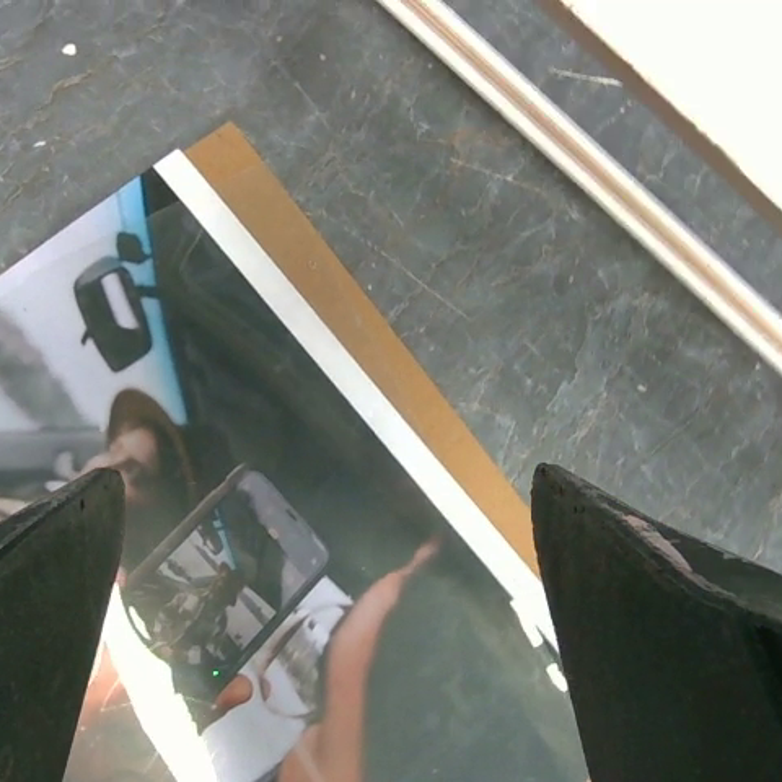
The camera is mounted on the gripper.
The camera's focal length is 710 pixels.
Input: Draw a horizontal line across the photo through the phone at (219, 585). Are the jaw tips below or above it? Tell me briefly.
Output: In the photo, the jaw tips are above the phone at (219, 585).
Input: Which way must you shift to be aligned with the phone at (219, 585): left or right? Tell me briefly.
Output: From what I can see, left.
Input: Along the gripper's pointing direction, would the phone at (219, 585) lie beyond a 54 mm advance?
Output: yes
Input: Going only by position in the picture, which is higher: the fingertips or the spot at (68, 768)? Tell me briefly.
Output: The fingertips are higher in the picture.
